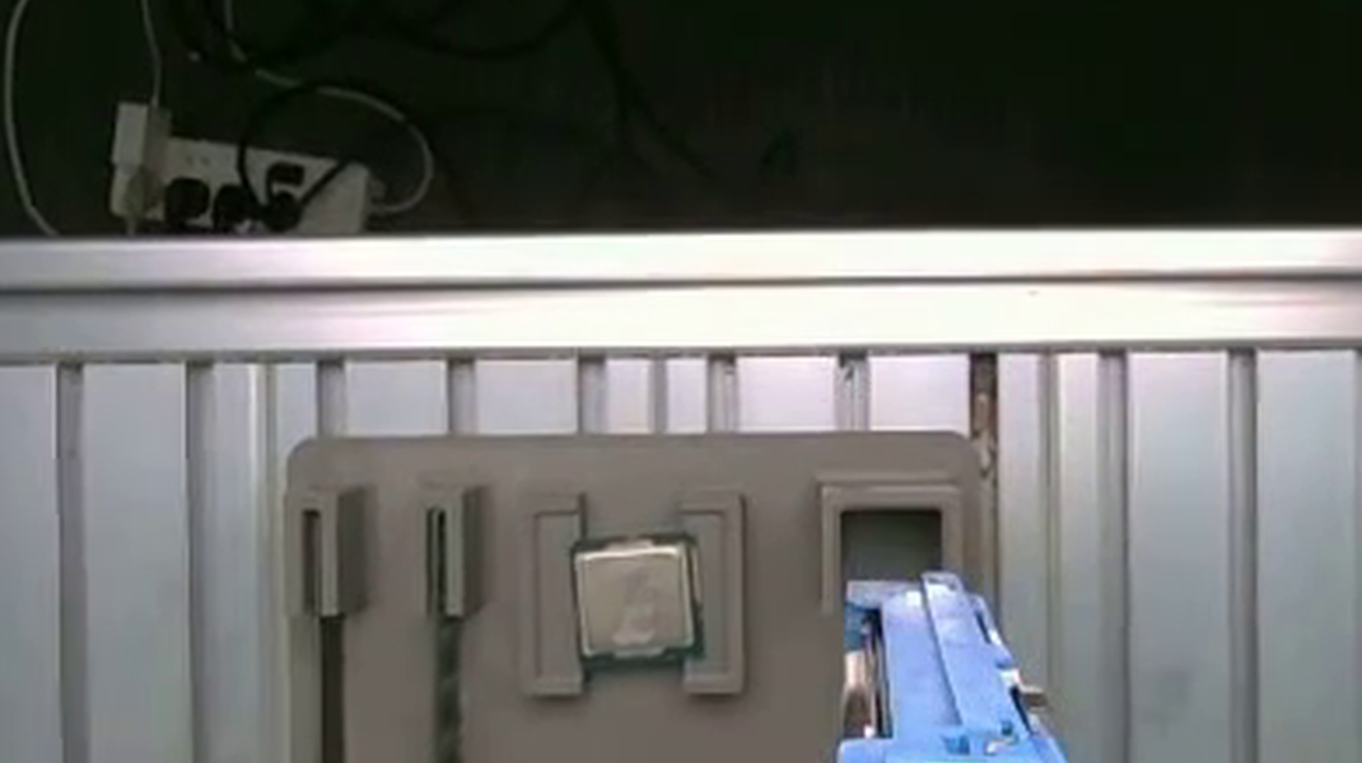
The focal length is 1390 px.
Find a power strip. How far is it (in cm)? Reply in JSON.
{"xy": [176, 187], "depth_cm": 121.4}
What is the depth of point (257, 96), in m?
1.250
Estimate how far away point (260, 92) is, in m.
1.250
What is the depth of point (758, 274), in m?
0.422
